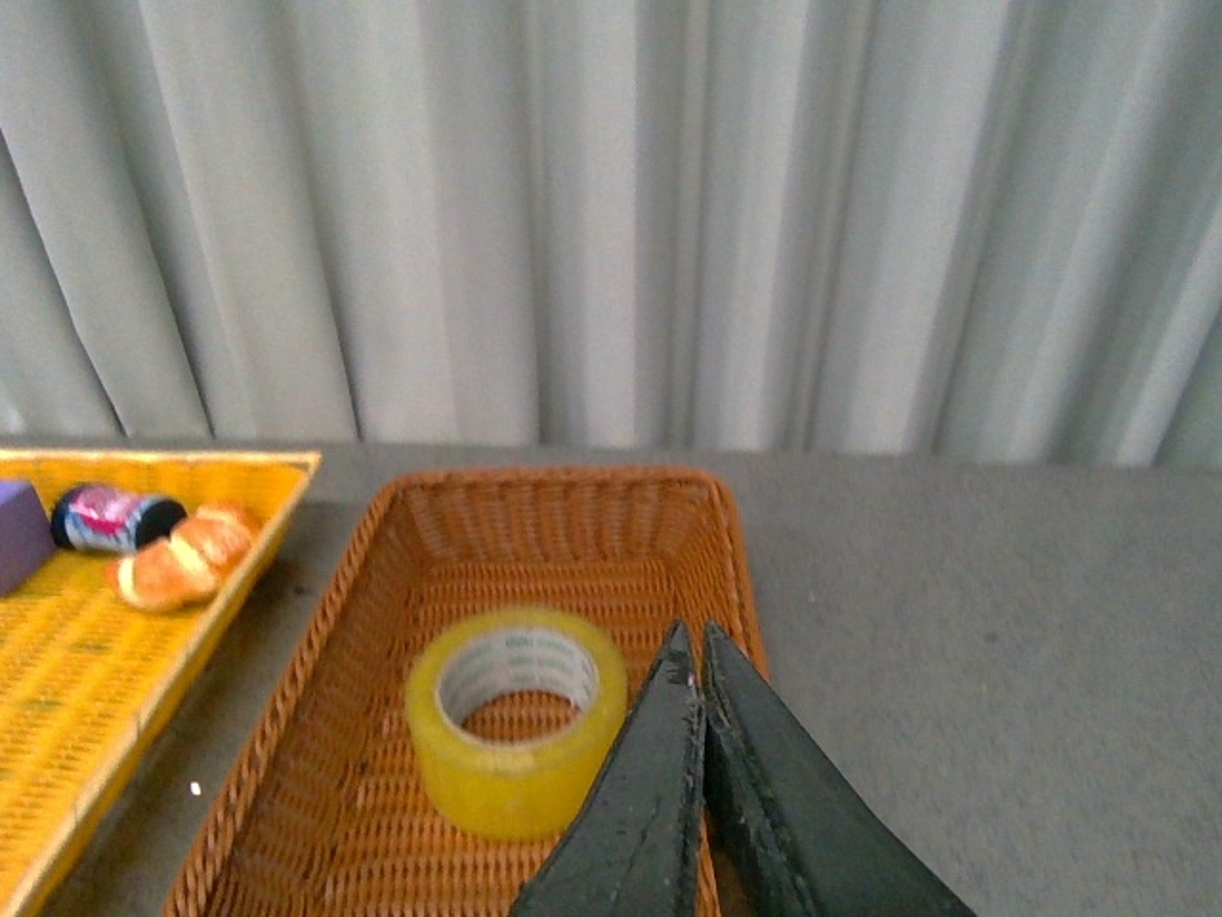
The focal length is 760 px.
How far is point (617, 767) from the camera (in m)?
0.071
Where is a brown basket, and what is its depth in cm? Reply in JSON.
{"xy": [325, 826], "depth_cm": 36.2}
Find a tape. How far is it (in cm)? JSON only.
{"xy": [510, 791], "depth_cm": 34.0}
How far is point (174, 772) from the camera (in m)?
0.410
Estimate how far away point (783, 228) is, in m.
0.609
